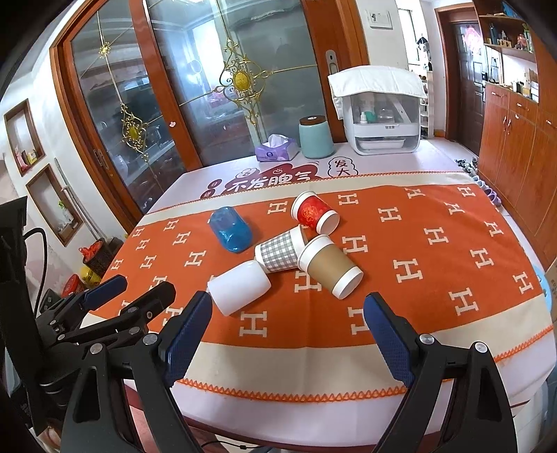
How far does the white cup near 239,286 lie from the point of view of this shot in inches?
Answer:
12.7 inches
Order the checked cup near 280,249 and the surface at 452,165 by distance to the camera: which is closest?
Answer:
the checked cup near 280,249
For this image, is the surface at 212,410 less than 4 inches away from the camera? Return a boolean.
Answer:
false
In terms of distance from the camera, by what margin does the surface at 295,156 exceed the surface at 334,197 in inches?
Answer:
9.3 inches
Depth reading at the surface at 436,154 in inches?
Answer:
23.1 inches
Give me the depth of the surface at 295,300. [inches]
Answer:
13.4 inches
is the surface at 312,135 closer than 57 inches to the camera
Return a boolean.
Answer:
true
Kindly provide the distance between the white cup near 239,286 and the checked cup near 280,249. [inches]
Answer:
3.5 inches
